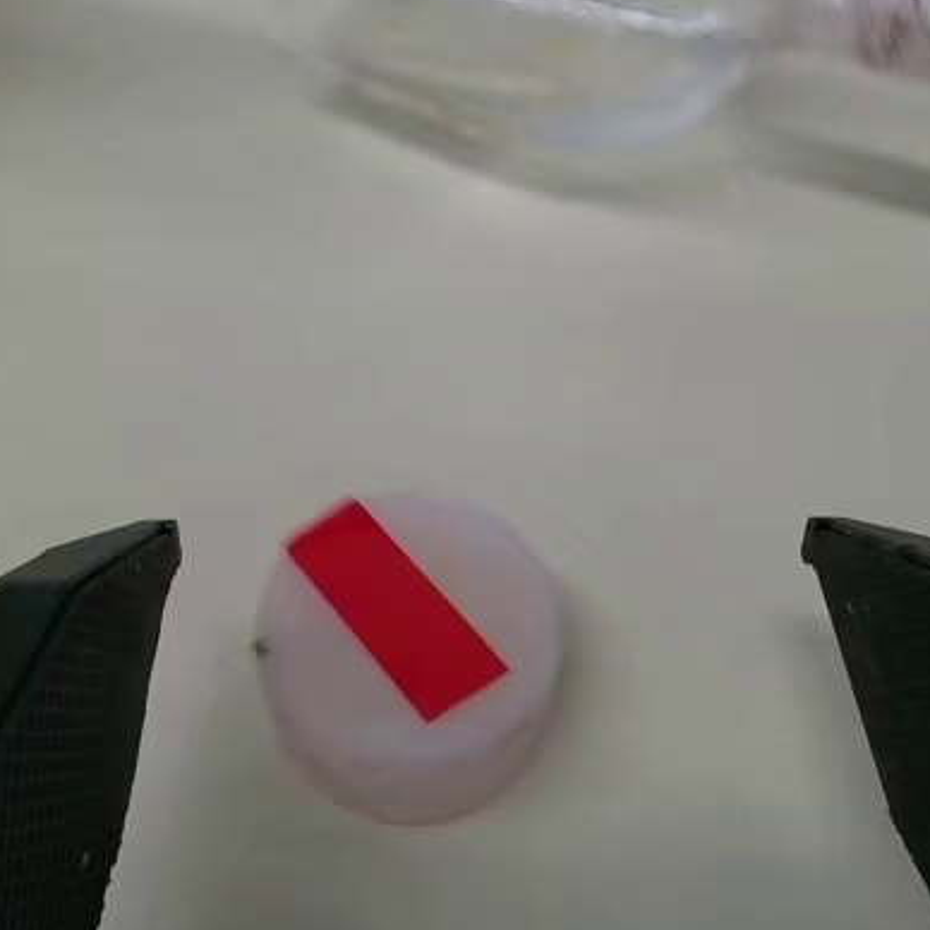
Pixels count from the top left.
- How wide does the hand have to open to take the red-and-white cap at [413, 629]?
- approximately 3.4 centimetres
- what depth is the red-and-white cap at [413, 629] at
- approximately 10.8 centimetres
